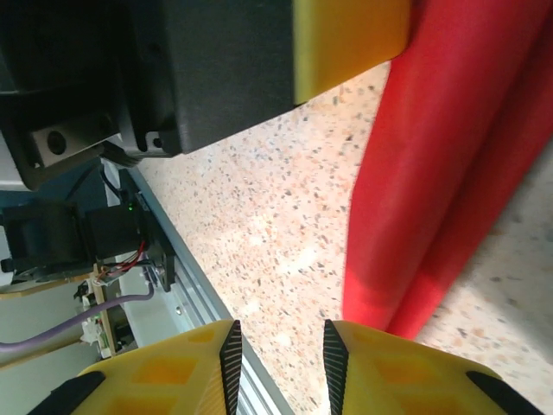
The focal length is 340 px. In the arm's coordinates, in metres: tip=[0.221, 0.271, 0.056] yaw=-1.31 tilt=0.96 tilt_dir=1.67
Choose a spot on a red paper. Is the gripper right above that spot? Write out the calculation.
Red paper: at (441, 156)
Going straight down, the gripper lands at: (362, 297)
Gap right in the picture ≈ 0.018 m
Gap up in the picture ≈ 0.048 m
Picture right, in the arm's axes = (cos(yaw), sin(yaw)) = (cos(-1.31), sin(-1.31)) = (0.258, -0.966)
Picture up, in the arm's axes = (-sin(yaw), cos(yaw)) = (0.966, 0.258)
Move = gap right × picture right + gap up × picture up = 0.018 × (0.258, -0.966) + 0.048 × (0.966, 0.258) = (0.051, -0.005) m
Goal = tip + move = (0.221, 0.271) + (0.051, -0.005) = (0.272, 0.266) m
Distance to move = √(0.051² + (-0.005)²) = 0.051 m
Lined up (within 0.02 m)? 0.051 ≥ 0.02, so no
